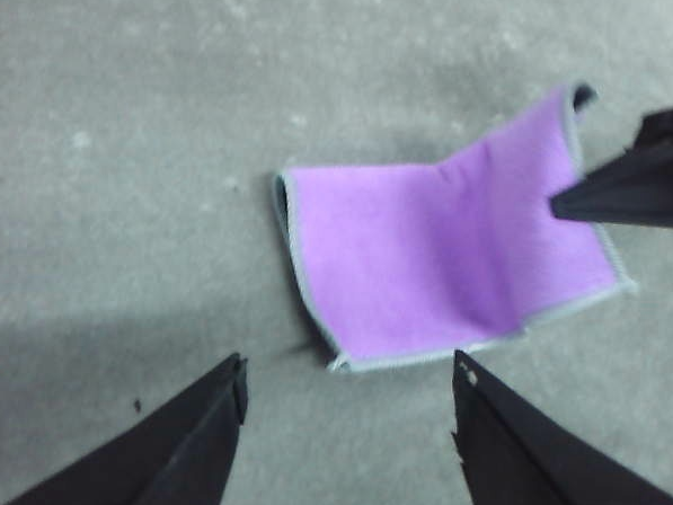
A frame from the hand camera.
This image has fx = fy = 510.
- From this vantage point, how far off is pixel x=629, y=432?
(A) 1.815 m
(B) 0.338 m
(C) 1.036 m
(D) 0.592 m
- B
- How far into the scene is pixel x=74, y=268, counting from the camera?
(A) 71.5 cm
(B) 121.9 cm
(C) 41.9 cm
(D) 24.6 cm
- D
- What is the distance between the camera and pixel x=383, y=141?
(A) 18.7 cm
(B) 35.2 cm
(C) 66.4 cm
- B
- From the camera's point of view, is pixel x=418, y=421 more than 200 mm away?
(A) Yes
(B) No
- A
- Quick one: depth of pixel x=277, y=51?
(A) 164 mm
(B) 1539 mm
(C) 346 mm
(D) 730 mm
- C
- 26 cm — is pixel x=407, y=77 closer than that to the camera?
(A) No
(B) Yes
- A
